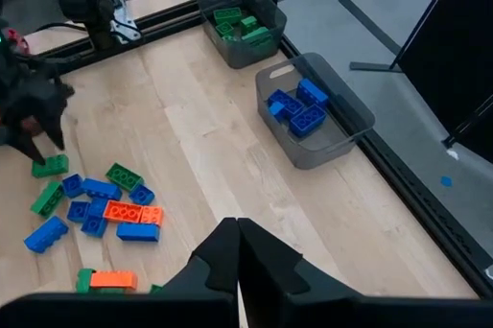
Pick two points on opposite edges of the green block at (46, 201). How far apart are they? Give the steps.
Physical size ~ 6.3 cm
Endpoints: (38, 213), (61, 183)
Apparent size = sqrt((61 - 38)**2 + (213 - 183)**2) = 38 px
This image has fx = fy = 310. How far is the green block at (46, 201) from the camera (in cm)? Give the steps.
Depth = focal length * physical size / apparent size = 310 * 6.3 / 38 = 51.4 cm
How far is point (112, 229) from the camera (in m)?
0.540
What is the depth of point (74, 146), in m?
0.630
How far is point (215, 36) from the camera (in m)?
0.698
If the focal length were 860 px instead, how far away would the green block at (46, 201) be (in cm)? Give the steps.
Depth = focal length * physical size / apparent size = 860 * 6.3 / 38 = 142.6 cm
